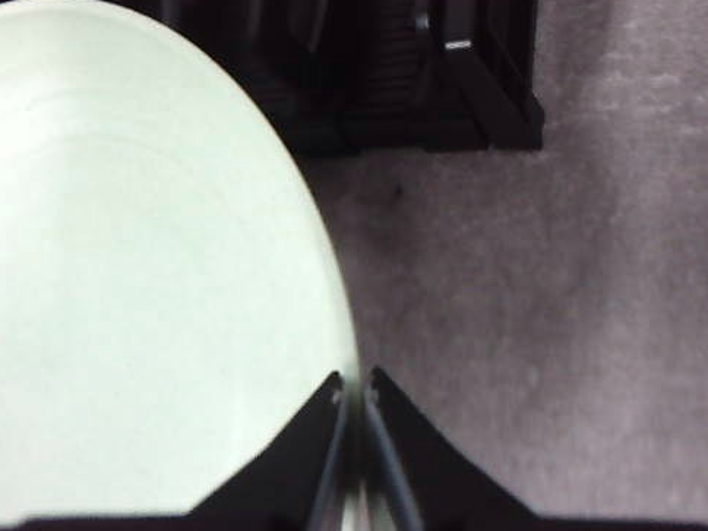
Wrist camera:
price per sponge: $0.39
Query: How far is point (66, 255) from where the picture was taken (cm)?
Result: 18.3
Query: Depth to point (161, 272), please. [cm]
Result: 17.0
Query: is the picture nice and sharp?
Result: no, it's rather soft and blurry.
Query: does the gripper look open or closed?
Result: it looks closed or nearly closed, with the finger tips close together.
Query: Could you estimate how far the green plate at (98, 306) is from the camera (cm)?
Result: 17.9
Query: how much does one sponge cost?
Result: one sponge costs $0.39.
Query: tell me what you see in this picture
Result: a large pale, greenish-white plate sits on the left with a black object behind it, on a mottled grey-brown surface, and dark gripper fingers reach in from the bottom.
